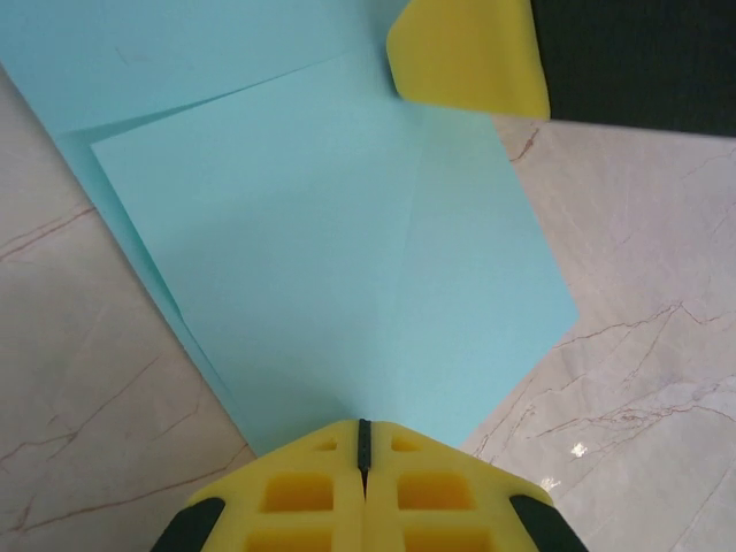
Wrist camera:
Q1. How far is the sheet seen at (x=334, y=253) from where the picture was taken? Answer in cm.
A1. About 9.6 cm.

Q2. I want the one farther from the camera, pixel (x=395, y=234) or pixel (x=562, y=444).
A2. Pixel (x=562, y=444).

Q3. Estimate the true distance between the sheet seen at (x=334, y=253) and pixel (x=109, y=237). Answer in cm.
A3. About 4.2 cm.

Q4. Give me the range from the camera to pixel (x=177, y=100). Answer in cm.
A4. About 8.2 cm.

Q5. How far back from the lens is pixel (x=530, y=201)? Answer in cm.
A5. About 12.6 cm.

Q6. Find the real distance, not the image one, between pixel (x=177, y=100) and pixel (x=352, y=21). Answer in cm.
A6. About 4.5 cm.

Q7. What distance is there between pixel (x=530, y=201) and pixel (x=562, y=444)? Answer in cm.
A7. About 6.9 cm.

